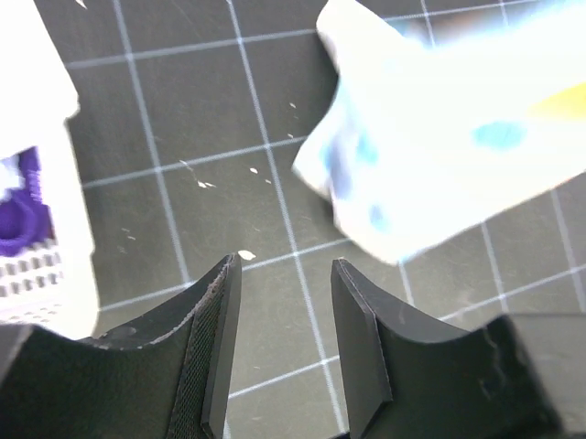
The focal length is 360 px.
What's the depth to pixel 568,343?
Answer:
3.3 cm.
What's the depth to pixel 69,233?
Answer:
21.3 cm.
What's the depth to pixel 29,164?
Answer:
23.8 cm.
What's the depth to pixel 261,62?
Answer:
35.4 cm.
What's the depth to pixel 226,86?
Answer:
34.5 cm.
What's the depth to pixel 171,167?
Answer:
32.9 cm.
Distance of pixel 180,306 from camera < 5 cm? True or false?
Answer:
False.
How much distance lies between pixel 261,62 and pixel 568,343, point to point?
Answer:
36.7 cm.
